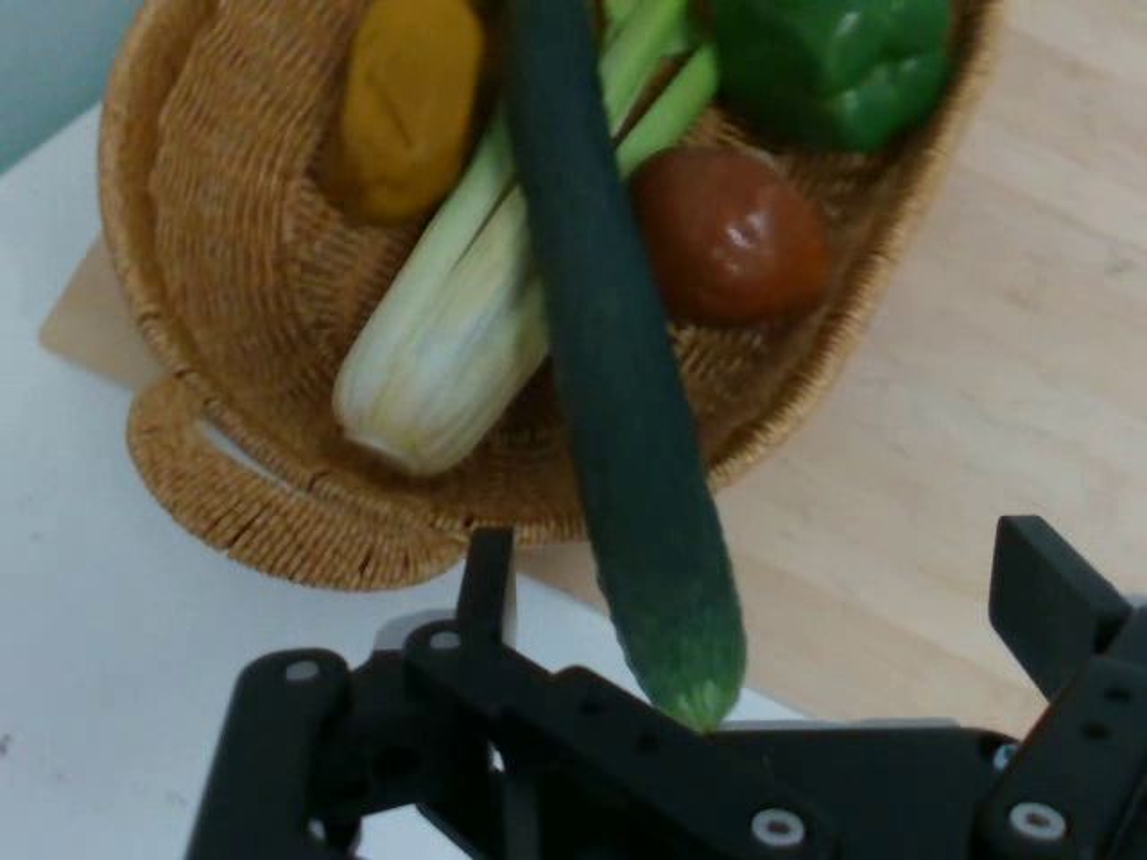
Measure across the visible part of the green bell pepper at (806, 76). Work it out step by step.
True size ≈ 8.6 cm
Opposite edges: (721, 76), (947, 76)
Apparent size = 947 - 721 = 226 px
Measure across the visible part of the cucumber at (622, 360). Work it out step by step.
True size ≈ 3.7 cm
Opposite edges: (554, 378), (670, 349)
Apparent size = sqrt((670 - 554)^2 + (378 - 349)^2) = 120 px
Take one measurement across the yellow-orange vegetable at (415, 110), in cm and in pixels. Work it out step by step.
True size ≈ 4.5 cm
Opposite edges: (345, 93), (472, 124)
Apparent size = sqrt((472 - 345)^2 + (124 - 93)^2) = 131 px
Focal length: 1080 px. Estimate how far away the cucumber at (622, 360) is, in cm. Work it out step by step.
Distance = focal length * true size / apparent size = 1080 * 3.7 / 120 = 33.3 cm
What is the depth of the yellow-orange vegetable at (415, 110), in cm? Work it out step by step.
Distance = focal length * true size / apparent size = 1080 * 4.5 / 131 = 37.1 cm
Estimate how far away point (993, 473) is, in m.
0.43
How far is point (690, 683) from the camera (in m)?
0.28
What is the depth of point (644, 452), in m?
0.31
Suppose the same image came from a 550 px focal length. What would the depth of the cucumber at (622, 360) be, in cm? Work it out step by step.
Distance = focal length * true size / apparent size = 550 * 3.7 / 120 = 17.0 cm
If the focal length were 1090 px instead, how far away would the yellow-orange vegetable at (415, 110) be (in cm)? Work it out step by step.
Distance = focal length * true size / apparent size = 1090 * 4.5 / 131 = 37.4 cm
